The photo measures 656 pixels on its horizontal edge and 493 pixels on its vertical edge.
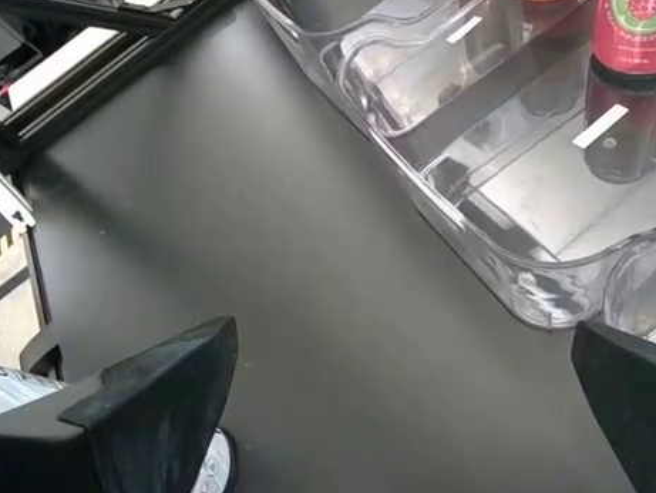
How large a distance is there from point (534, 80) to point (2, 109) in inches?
22.50

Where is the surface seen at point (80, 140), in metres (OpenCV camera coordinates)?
(-0.268, -0.115, 0.524)

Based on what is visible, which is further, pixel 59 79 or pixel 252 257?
pixel 59 79

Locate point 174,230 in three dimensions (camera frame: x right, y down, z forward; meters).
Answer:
(-0.128, -0.014, 0.398)

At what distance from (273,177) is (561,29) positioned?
0.811 feet

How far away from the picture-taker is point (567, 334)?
0.237 metres

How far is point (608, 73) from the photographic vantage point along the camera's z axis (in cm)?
29.2

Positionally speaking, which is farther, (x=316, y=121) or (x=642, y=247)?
(x=316, y=121)

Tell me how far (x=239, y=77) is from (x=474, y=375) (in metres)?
0.363

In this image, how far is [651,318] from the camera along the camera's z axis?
22.1 centimetres

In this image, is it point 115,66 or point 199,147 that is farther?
point 115,66

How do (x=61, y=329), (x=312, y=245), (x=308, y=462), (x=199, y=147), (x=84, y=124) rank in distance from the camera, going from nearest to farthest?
1. (x=308, y=462)
2. (x=312, y=245)
3. (x=61, y=329)
4. (x=199, y=147)
5. (x=84, y=124)

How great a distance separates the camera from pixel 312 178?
363mm

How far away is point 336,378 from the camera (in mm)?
278

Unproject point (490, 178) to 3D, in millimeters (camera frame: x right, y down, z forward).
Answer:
(108, -45, 299)

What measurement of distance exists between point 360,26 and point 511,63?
0.150 metres

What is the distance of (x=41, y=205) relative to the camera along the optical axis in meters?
0.491

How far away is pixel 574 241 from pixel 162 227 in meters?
0.319

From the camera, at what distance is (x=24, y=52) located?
238.2cm

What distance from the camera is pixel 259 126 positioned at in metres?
0.418

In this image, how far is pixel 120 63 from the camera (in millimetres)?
538

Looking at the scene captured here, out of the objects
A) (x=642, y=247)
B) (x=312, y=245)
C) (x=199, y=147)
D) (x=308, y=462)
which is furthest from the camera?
(x=199, y=147)

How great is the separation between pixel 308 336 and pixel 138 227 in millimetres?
207
